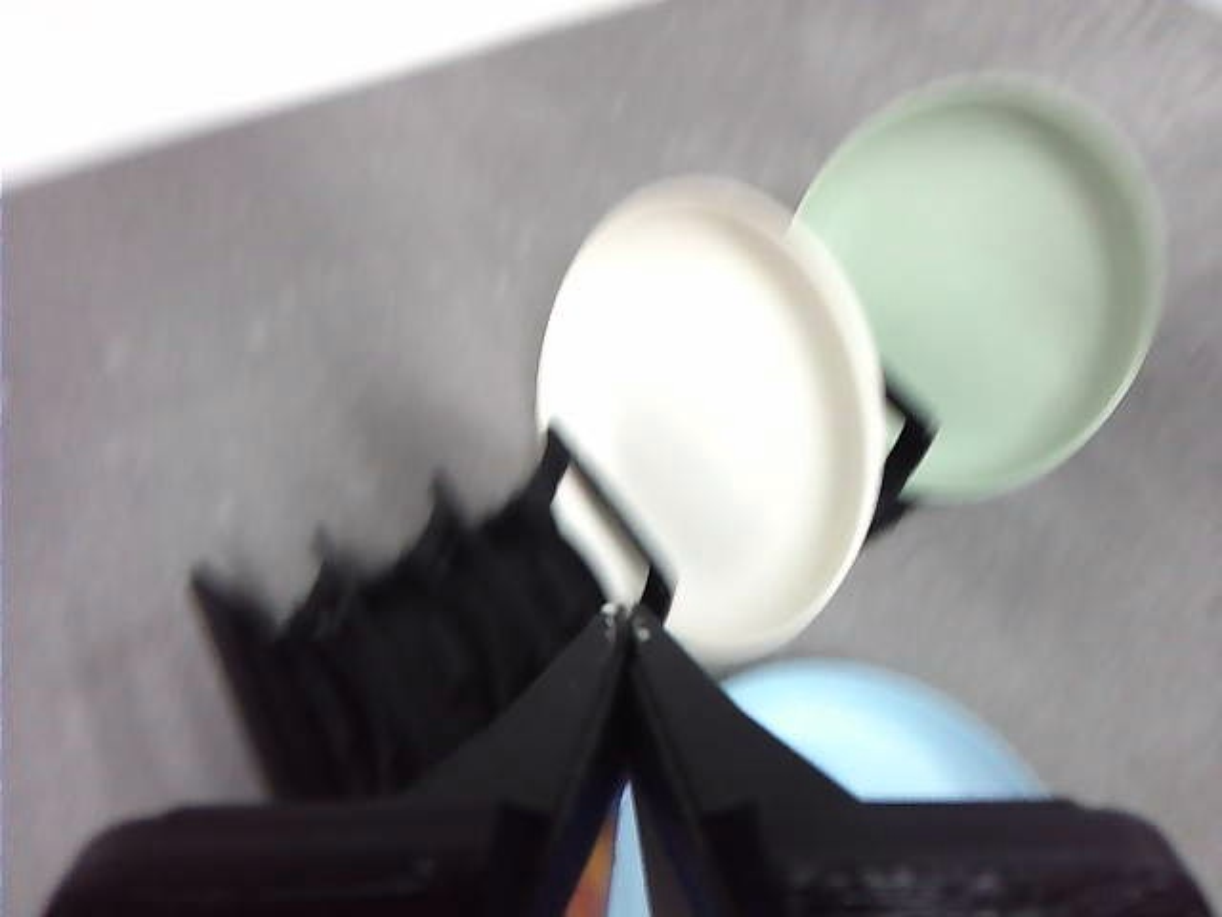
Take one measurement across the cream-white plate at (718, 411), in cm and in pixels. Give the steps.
Physical size ≈ 18.9 cm
Edge pixels: (602, 218), (841, 580)
Size in pixels = √((841 - 602)² + (580 - 218)²) = 434 px
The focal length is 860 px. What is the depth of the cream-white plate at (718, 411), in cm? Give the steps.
Distance from the camera = focal length × physical size / size in pixels = 860 × 18.9 / 434 = 37.5 cm
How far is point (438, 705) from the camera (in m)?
0.398
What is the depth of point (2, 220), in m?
0.594
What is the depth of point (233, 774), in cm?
39.3
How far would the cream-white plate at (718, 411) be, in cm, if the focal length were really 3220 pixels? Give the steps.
Distance from the camera = focal length × physical size / size in pixels = 3220 × 18.9 / 434 = 140.2 cm
